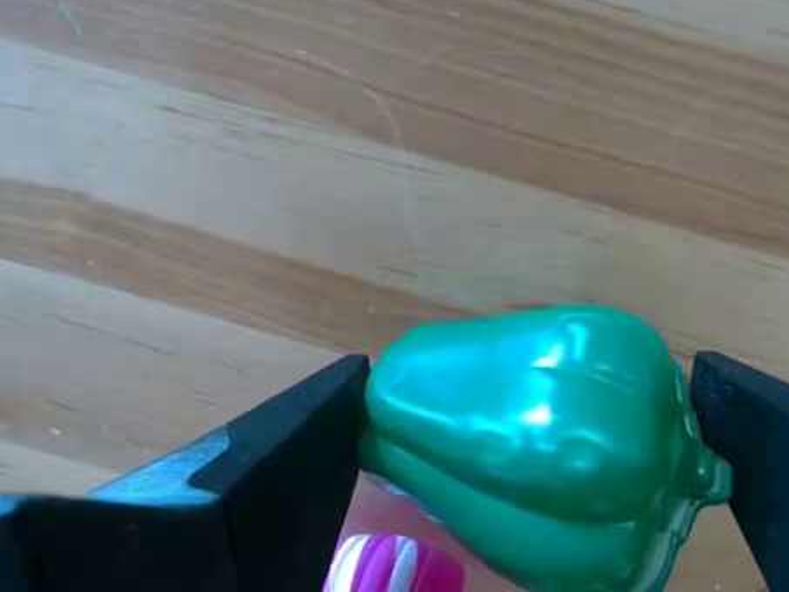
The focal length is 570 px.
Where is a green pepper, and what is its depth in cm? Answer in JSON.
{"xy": [525, 427], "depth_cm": 7.9}
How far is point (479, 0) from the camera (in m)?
0.099
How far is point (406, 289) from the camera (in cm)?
11.2
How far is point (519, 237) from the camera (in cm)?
10.9
